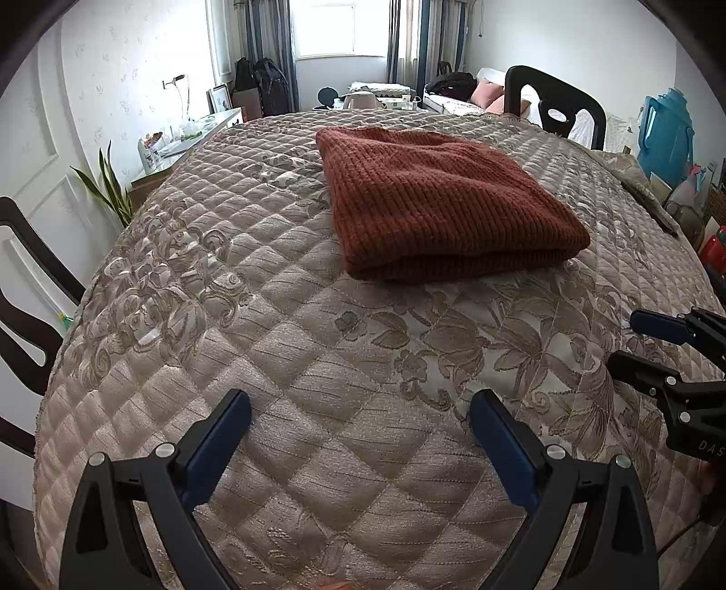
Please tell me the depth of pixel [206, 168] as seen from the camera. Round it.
28 centimeters
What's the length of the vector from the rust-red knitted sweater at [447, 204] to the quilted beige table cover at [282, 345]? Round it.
11 centimeters
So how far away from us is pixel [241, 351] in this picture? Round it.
13 centimeters
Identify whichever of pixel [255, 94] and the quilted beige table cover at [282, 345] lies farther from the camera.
Pixel [255, 94]
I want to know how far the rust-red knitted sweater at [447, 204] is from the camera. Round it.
13 centimeters
